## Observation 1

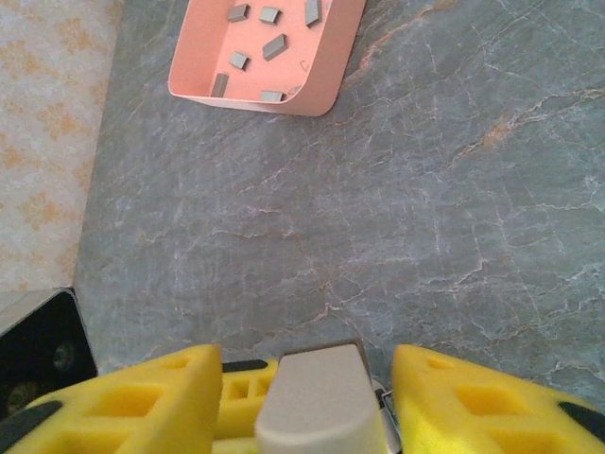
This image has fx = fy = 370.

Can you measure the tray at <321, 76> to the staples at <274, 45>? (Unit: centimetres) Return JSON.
{"estimate_cm": 9.3}
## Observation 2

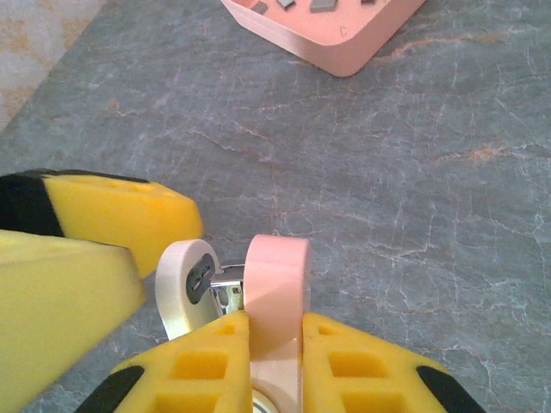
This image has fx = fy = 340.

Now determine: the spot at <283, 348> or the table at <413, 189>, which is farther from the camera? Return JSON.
{"estimate": "table at <413, 189>"}
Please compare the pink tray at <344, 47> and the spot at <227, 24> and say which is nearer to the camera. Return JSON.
{"estimate": "pink tray at <344, 47>"}
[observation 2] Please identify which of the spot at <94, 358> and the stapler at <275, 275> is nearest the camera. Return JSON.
{"estimate": "stapler at <275, 275>"}
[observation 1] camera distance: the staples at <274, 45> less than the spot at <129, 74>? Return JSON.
{"estimate": true}
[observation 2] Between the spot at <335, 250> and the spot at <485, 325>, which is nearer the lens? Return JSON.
{"estimate": "spot at <485, 325>"}
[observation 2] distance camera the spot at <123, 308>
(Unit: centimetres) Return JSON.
{"estimate_cm": 7.5}
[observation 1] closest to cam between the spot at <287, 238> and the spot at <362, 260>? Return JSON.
{"estimate": "spot at <362, 260>"}
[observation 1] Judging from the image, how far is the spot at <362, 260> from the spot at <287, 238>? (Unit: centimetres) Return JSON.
{"estimate_cm": 6.9}
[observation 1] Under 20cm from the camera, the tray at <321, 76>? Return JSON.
{"estimate": false}
